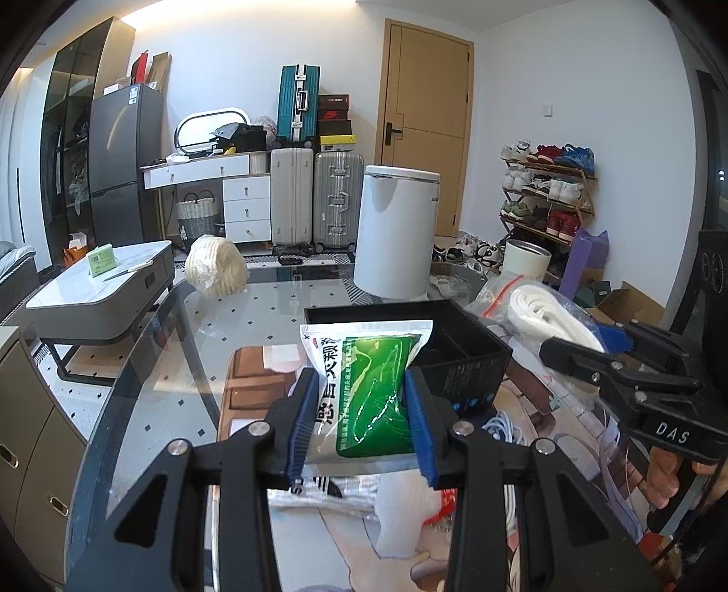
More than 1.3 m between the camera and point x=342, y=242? Yes
